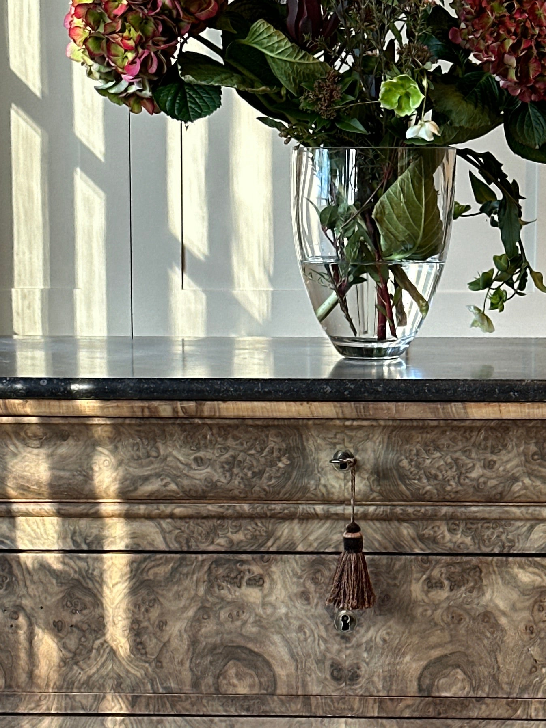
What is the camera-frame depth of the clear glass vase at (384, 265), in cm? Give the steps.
Opposite edges: (373, 146), (373, 359)
True size across the view ≈ 28.0 cm
Size in pixels = 359 − 146 = 213 px
Focal length ≈ 1550 px
Distance = focal length × true size ÷ size in pixels = 1550 × 28.0 ÷ 213 = 203.8 cm
